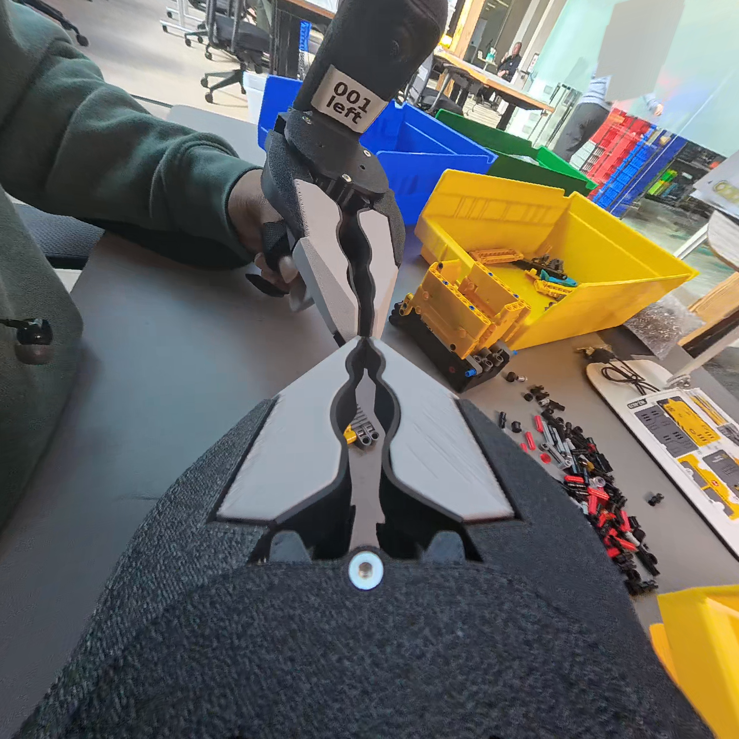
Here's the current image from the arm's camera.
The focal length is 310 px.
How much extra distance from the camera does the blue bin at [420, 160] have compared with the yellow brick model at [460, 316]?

by 12.3 centimeters

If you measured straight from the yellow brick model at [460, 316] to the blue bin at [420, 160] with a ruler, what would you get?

It comes to 24.2 centimeters.

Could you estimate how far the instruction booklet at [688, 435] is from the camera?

It's 32.0 centimeters away.

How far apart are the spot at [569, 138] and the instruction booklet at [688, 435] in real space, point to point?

Roughly 359.1 centimeters.

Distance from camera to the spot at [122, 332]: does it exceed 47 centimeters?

no

